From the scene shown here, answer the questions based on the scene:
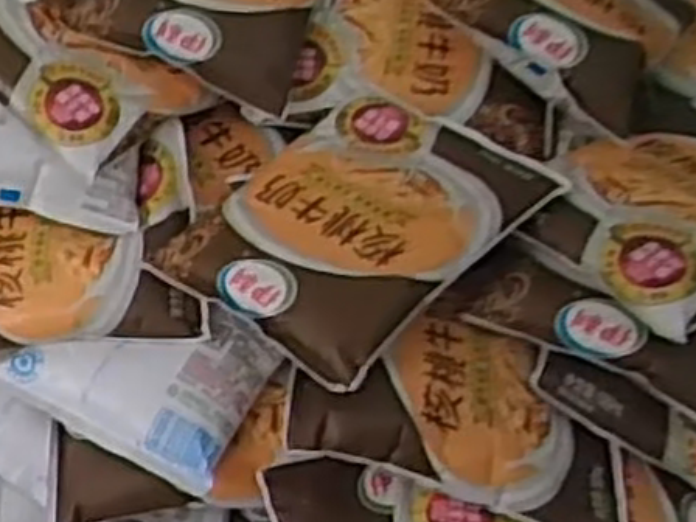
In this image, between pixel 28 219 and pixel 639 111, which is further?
pixel 639 111

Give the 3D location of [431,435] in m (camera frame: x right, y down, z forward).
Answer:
(0.028, 0.061, 0.405)

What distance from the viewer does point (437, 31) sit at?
1.685ft

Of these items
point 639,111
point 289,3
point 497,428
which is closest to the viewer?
point 497,428

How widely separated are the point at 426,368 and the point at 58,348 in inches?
5.56

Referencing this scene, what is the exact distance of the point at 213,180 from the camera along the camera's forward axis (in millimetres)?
476

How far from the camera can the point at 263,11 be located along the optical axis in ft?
1.571

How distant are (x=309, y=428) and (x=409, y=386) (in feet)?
0.130

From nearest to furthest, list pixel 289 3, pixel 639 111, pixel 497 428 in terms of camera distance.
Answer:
pixel 497 428 < pixel 289 3 < pixel 639 111

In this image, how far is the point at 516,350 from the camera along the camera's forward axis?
44.6 centimetres

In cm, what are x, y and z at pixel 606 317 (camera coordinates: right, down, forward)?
(9.4, 2.1, 43.7)

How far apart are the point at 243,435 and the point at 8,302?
0.104 m

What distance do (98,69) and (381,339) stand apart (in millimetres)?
160

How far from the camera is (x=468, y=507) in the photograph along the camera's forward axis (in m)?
0.415

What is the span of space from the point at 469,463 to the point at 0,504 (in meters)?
0.185

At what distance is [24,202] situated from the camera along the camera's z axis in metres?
0.446

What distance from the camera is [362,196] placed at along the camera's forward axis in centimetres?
43.6

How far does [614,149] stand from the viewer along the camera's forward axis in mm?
483

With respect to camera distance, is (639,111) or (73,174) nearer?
(73,174)

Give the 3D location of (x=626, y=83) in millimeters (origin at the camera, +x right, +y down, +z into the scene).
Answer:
(115, -74, 500)

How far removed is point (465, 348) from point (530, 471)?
0.050m

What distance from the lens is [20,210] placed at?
452mm

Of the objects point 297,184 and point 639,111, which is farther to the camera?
point 639,111
